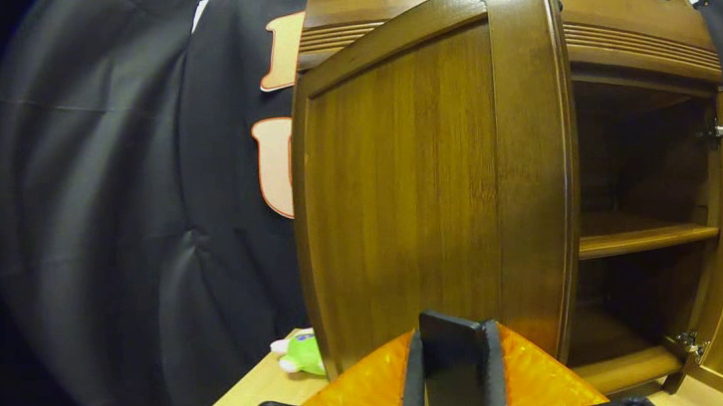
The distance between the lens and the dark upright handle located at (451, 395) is 0.114m.
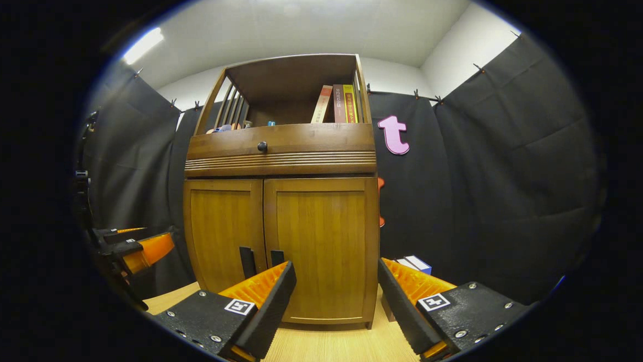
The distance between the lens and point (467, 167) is 0.788m.
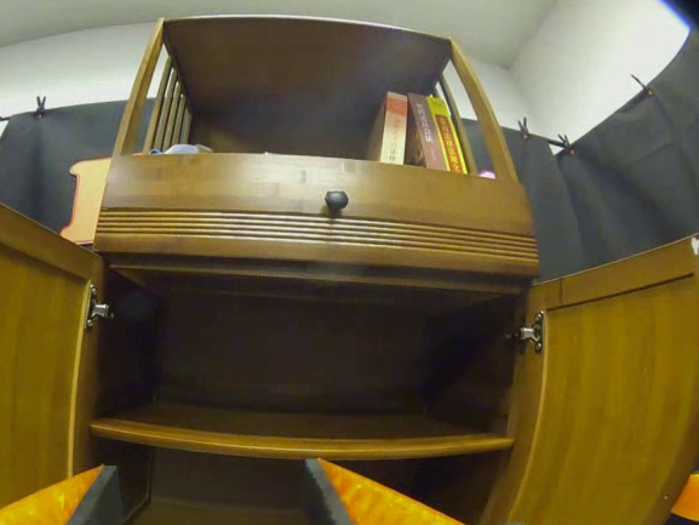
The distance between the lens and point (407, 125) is 0.697m.
